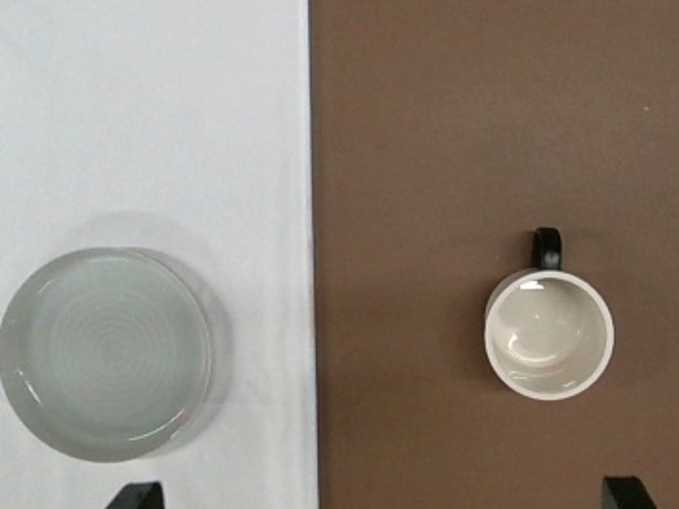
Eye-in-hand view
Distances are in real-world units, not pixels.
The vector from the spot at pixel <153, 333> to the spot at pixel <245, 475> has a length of 14.6 centimeters.
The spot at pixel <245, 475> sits 66.6 centimeters from the camera.
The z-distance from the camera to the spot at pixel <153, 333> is 66.3 centimeters.
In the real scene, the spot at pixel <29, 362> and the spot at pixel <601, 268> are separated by 49.9 centimeters, point to point.
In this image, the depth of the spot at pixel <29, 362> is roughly 68.2 centimeters.
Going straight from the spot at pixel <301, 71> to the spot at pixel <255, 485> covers 35.9 centimeters.
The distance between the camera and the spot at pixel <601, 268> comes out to 60.3 centimeters.
